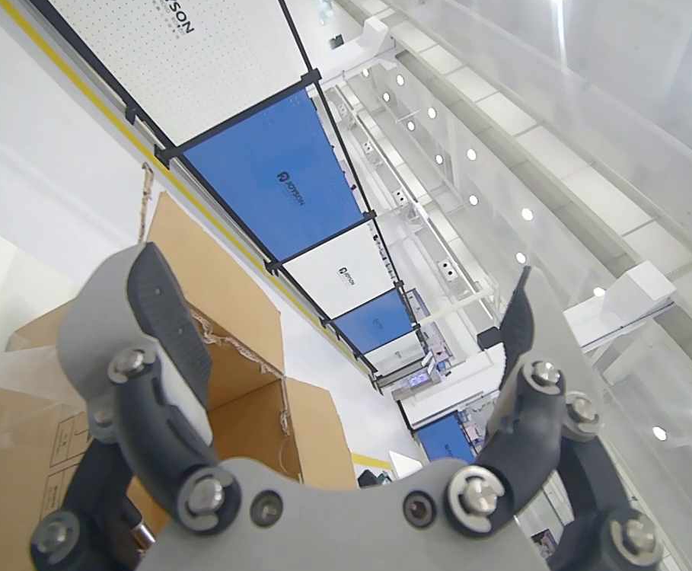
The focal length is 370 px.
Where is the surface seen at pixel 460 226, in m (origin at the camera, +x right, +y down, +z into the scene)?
(3.087, -1.582, 9.656)

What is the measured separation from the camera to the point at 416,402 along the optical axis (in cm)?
733.8

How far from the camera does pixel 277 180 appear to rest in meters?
2.80

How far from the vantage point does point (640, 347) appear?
732.2cm

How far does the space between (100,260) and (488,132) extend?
9.47 metres

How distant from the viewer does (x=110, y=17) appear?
5.464 ft

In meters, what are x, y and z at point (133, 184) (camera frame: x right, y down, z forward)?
(-1.158, -0.547, 1.903)

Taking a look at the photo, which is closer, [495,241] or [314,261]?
[314,261]

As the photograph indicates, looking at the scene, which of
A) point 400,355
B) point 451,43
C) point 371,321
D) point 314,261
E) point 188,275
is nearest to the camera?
point 188,275

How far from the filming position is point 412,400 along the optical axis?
738.1 centimetres

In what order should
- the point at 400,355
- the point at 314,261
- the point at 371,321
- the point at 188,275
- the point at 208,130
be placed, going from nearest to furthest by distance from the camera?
the point at 188,275 → the point at 208,130 → the point at 314,261 → the point at 371,321 → the point at 400,355

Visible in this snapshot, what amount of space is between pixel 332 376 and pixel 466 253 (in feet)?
20.86

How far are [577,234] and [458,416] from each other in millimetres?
4533

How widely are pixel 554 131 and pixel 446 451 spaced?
23.608 ft

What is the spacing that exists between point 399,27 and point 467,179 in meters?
4.68

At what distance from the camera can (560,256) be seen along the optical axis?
8044mm

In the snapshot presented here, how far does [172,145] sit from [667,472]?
10.49m

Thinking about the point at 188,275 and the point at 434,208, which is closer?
the point at 188,275

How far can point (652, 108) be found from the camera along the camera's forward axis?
601.3 cm

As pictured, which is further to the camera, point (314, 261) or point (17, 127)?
point (314, 261)

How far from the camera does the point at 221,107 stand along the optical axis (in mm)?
2215

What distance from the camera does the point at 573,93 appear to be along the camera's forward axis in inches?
279.44

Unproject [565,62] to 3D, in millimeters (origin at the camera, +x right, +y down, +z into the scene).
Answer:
(4477, -4528, 6854)
